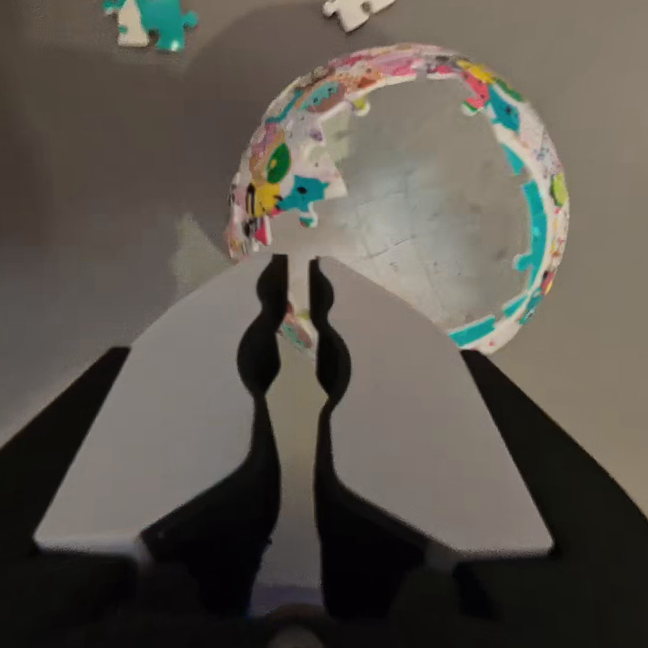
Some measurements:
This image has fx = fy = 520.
How far is the spot at [96, 347] from me, looking through this camera? [millimeters] Roughly is fine. Leave out the unit. Answer: 269
For the spot at [402, 626] and the puzzle ball at pixel [401, 194], which is farther from the camera? Answer: puzzle ball at pixel [401, 194]
Which is further into the scene, the spot at [311, 585] or the spot at [641, 641]? Answer: spot at [311, 585]
Tell me how much more distant the spot at [481, 97] is than the spot at [497, 486]. [millimeters] Roughly is fine. Leave out the unit. Answer: 87
